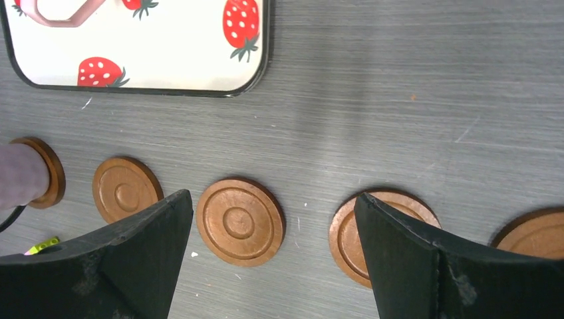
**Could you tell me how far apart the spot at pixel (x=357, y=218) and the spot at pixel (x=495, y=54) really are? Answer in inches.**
7.8

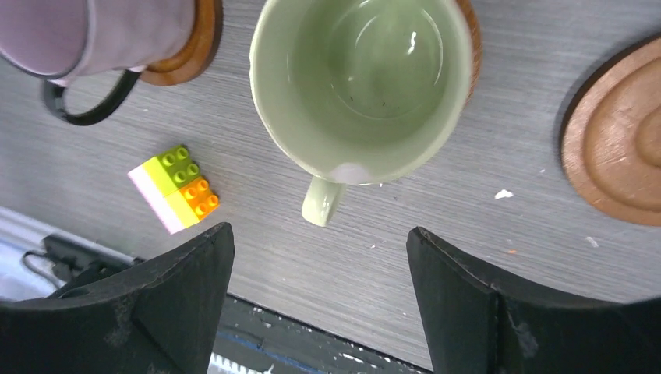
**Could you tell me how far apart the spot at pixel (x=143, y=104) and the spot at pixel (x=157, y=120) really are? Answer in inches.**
0.7

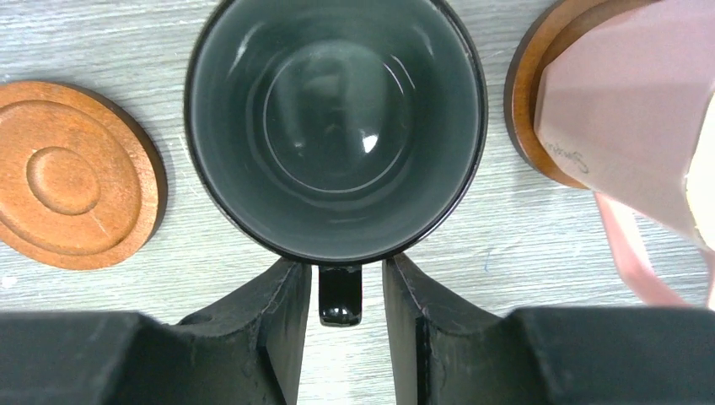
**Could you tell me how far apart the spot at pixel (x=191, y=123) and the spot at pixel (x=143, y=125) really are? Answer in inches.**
4.9

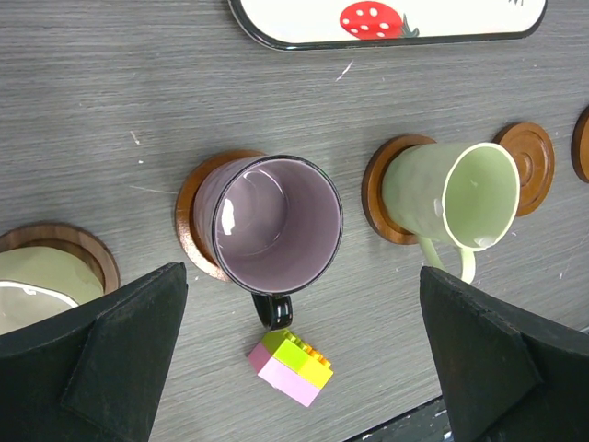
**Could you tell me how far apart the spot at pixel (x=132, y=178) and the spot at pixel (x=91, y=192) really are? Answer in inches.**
1.2

